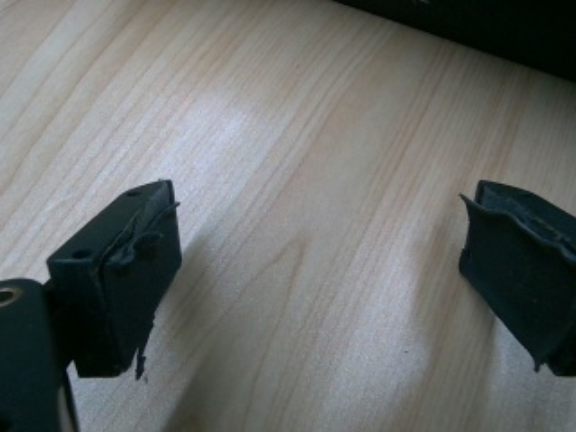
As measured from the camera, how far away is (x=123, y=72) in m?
0.130

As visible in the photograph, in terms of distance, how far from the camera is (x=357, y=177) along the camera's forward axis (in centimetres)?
11.2

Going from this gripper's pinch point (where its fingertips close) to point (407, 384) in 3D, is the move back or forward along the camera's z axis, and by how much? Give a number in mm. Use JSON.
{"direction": "back", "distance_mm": 22}

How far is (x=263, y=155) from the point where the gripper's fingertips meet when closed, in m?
0.028

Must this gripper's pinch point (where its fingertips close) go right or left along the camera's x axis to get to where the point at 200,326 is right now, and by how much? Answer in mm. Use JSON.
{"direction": "left", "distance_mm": 33}

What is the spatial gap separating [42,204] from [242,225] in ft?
0.187

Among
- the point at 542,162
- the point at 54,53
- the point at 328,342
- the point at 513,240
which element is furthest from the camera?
the point at 54,53

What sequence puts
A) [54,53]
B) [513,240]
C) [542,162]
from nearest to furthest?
[513,240]
[542,162]
[54,53]

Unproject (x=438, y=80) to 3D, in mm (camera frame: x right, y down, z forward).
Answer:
(49, -45, 127)

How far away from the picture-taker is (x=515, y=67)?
129 mm

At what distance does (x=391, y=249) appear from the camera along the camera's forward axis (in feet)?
0.338

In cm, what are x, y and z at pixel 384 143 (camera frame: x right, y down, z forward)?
(2.9, -2.2, 11.7)

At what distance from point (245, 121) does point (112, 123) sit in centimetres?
4.1

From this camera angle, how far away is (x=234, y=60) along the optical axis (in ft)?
0.432

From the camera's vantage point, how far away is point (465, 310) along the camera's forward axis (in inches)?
3.78

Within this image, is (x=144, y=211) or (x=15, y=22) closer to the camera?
(x=144, y=211)

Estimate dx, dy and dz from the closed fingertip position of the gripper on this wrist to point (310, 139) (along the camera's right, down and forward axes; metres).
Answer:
(-0.005, -0.025, 0.007)

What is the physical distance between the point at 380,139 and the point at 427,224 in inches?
1.17

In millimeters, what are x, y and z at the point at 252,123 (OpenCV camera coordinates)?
(-11, -29, 121)

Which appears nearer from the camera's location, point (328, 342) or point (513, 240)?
point (513, 240)

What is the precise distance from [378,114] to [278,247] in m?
0.054

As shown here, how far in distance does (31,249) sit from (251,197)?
6.0 centimetres

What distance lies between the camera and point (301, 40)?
13.5cm

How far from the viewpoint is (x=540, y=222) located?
0.068 metres

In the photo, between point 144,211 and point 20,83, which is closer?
point 144,211

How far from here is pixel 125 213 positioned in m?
0.076

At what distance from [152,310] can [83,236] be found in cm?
1.9
